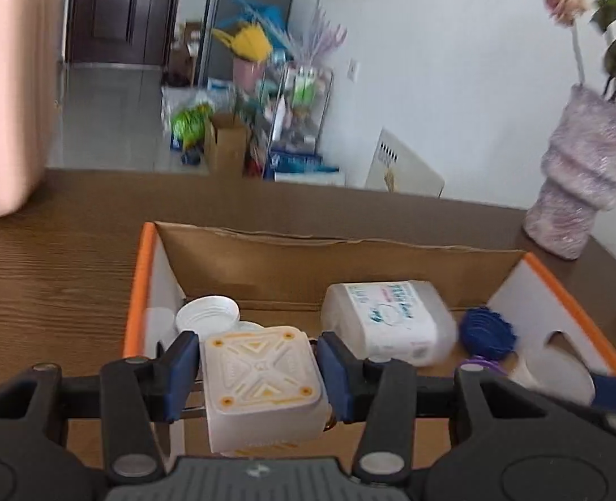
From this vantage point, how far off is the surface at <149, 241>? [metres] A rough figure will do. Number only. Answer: 0.23
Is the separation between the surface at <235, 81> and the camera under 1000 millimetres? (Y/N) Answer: N.
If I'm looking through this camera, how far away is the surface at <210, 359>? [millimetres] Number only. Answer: 132
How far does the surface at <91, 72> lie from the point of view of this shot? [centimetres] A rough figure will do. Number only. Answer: 350
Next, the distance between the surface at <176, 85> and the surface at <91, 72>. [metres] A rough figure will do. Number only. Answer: 1.09
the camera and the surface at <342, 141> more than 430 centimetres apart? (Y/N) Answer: N.
